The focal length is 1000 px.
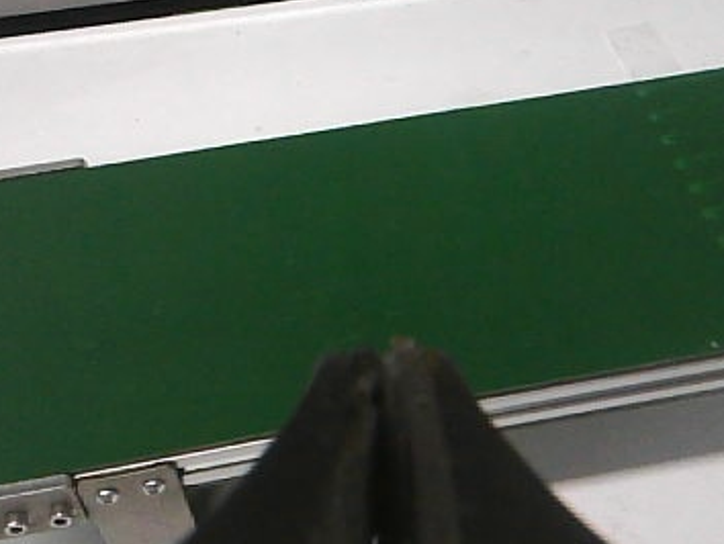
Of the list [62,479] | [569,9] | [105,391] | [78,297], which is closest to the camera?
[62,479]

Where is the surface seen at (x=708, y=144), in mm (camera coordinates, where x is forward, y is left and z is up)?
(427, -149, 55)

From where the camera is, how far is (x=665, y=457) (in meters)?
0.414

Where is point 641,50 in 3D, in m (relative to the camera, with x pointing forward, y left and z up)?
(0.578, -0.164, 0.130)

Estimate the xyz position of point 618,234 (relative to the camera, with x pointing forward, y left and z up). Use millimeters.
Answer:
(400, -103, 15)

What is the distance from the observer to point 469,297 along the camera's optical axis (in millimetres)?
385

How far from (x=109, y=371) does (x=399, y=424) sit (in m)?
0.286

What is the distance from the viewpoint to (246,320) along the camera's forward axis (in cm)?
38.5

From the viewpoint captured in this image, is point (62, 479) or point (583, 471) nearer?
point (62, 479)

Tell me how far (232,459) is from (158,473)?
0.98 inches

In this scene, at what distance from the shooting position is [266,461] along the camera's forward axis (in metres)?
0.093

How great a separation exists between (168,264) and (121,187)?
0.052 metres

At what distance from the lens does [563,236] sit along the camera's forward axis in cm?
40.1

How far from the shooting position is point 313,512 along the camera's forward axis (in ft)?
0.276

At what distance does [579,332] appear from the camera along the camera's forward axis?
1.216 ft

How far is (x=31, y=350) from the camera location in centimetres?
38.2

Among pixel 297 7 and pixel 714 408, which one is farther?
pixel 297 7

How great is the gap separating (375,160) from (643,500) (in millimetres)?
176

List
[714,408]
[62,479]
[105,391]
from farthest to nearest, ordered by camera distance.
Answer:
1. [714,408]
2. [105,391]
3. [62,479]

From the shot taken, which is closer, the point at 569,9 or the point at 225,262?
the point at 225,262

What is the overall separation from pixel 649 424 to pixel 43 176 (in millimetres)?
279

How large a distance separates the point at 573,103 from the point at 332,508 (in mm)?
390

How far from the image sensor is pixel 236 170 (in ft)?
1.433
